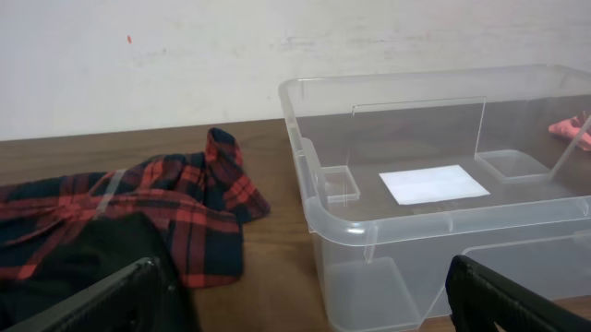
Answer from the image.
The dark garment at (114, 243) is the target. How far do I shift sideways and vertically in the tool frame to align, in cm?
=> The gripper should go 15.5cm left and 9.6cm down.
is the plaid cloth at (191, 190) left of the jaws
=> yes
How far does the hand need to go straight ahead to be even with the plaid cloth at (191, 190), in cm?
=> About 21.8cm.
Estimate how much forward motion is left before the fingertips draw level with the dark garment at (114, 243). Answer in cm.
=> About 12.6cm, forward only.
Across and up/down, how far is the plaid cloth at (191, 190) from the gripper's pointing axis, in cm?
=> Go 11.9cm left and 9.9cm down.
